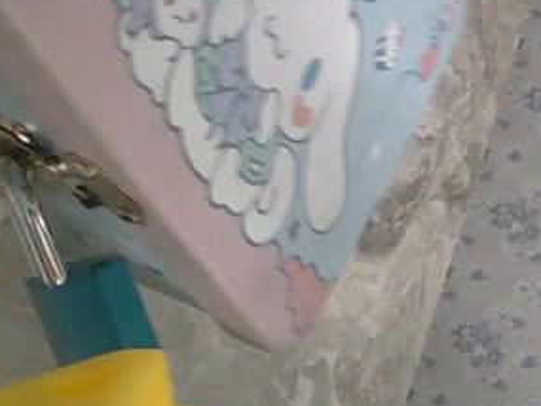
Which one is more in the foreground, the point at [262, 393] or the point at [128, 97]?
The point at [128, 97]
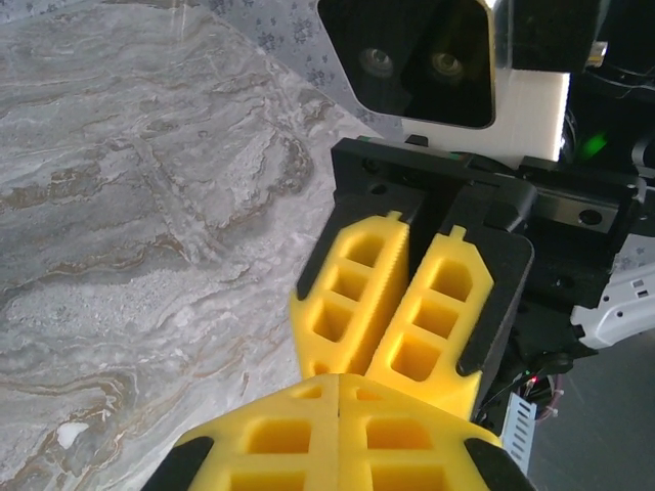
Which one is more in the foreground, the point at [228, 16] or the point at [317, 204]?
The point at [317, 204]
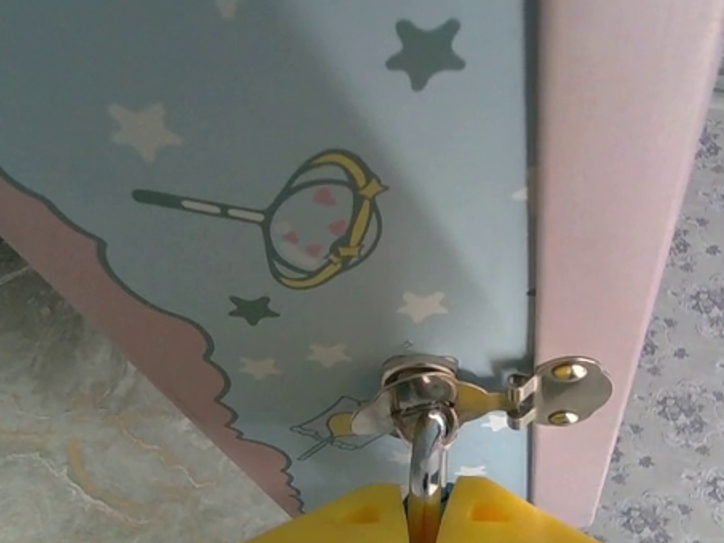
Which one is more in the foreground, the point at [43, 534] or the point at [173, 96]?
The point at [173, 96]
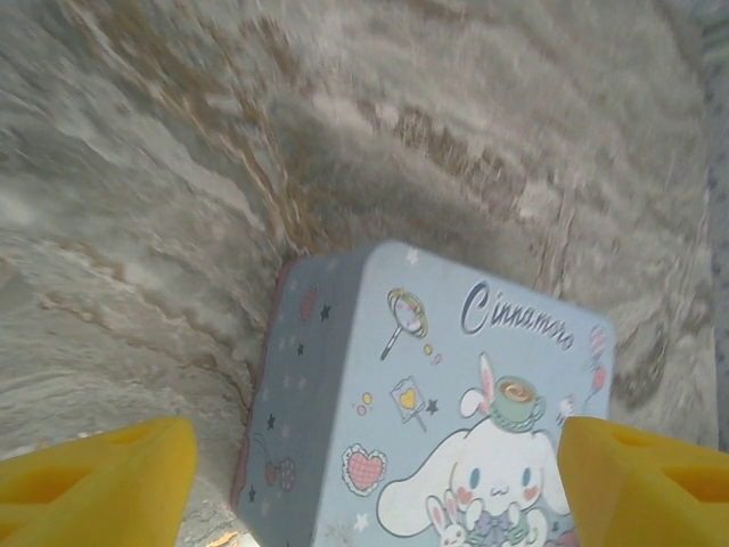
Which one is more in the foreground, the point at [365, 31] or the point at [701, 30]?
The point at [365, 31]
